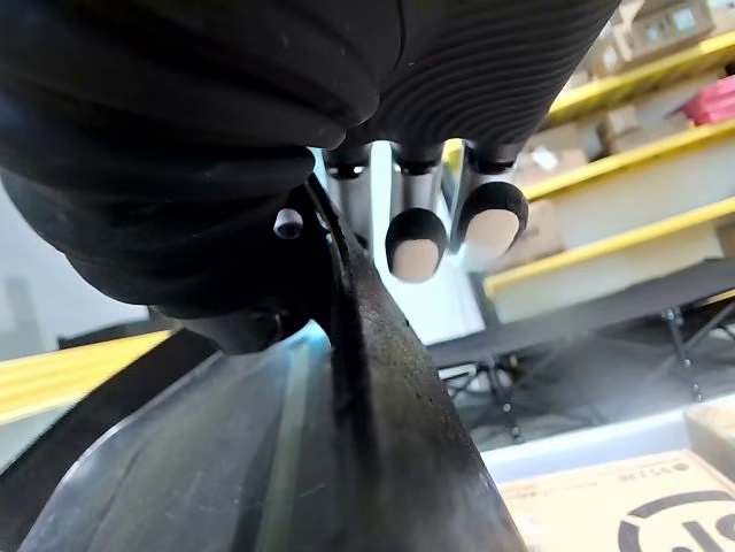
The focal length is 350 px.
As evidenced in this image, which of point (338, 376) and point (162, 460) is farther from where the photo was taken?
point (162, 460)

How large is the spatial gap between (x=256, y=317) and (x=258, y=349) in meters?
0.011

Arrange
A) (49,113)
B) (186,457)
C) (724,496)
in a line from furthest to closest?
(724,496) → (186,457) → (49,113)

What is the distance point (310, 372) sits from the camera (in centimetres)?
7.2

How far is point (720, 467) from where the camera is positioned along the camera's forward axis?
224 millimetres

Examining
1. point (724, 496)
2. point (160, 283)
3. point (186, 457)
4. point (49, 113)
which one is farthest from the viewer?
point (724, 496)

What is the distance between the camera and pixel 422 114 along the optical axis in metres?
0.080

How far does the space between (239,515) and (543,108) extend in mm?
109

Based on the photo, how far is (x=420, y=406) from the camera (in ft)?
0.220

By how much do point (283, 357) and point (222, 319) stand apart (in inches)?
0.66

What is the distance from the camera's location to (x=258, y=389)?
89 mm

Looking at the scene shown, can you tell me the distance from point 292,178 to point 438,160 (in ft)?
0.169

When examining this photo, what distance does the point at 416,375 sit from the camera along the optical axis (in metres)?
0.075

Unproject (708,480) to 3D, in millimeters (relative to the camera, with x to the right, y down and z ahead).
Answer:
(230, 124, 223)

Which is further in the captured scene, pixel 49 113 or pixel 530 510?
pixel 530 510

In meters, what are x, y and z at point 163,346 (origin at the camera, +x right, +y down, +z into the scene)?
(-0.071, 0.020, 0.126)

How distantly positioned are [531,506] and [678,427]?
0.150m

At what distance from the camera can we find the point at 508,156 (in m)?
0.098

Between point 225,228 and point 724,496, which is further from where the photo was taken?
point 724,496

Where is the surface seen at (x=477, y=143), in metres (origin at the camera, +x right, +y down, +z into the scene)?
(0.031, -0.039, 0.091)

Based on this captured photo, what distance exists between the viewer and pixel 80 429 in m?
0.122

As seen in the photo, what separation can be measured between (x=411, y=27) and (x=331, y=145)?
23 mm

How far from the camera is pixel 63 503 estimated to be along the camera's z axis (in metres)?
0.104
